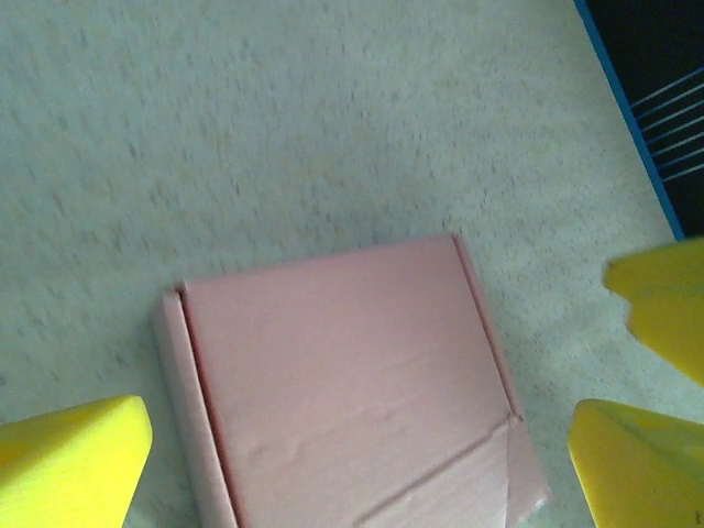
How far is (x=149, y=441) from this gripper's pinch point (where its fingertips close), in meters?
0.047

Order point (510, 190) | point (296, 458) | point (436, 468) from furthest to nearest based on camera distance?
point (510, 190) > point (436, 468) > point (296, 458)

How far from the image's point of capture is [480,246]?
1.005ft

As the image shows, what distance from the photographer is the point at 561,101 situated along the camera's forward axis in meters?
0.449

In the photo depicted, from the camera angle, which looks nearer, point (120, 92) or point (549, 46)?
point (120, 92)

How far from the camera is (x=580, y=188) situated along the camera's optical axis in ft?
1.370

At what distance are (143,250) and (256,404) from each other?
8.6cm

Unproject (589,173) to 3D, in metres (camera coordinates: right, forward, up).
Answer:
(0.244, 0.437, 0.093)

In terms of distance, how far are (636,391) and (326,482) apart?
33.7 centimetres

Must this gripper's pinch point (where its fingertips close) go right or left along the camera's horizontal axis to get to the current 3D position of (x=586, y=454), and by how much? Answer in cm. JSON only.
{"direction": "right", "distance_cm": 4.7}

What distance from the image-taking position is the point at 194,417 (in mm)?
138

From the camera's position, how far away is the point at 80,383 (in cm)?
15.8

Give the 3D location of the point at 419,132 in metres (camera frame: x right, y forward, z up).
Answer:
(0.048, 0.306, 0.094)

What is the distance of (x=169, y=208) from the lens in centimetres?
19.4

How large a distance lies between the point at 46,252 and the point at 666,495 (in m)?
0.197

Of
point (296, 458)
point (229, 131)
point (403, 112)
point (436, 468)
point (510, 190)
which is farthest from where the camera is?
point (510, 190)

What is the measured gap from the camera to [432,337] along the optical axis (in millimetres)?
200

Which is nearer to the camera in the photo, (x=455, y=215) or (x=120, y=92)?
(x=120, y=92)

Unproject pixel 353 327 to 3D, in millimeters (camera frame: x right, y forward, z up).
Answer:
(1, 178, -26)

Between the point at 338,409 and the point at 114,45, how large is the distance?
196mm

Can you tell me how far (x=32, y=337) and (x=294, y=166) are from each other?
144 mm

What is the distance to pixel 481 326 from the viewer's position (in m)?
0.220

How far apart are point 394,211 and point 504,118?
0.583ft

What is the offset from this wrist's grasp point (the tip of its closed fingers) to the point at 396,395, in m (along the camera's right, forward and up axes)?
(0.018, 0.087, -0.021)

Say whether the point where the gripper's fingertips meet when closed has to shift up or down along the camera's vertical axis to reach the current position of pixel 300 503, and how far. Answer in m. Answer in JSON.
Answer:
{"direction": "down", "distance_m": 0.049}

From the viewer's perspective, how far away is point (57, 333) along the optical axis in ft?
0.518

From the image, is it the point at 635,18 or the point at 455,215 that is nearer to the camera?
the point at 455,215
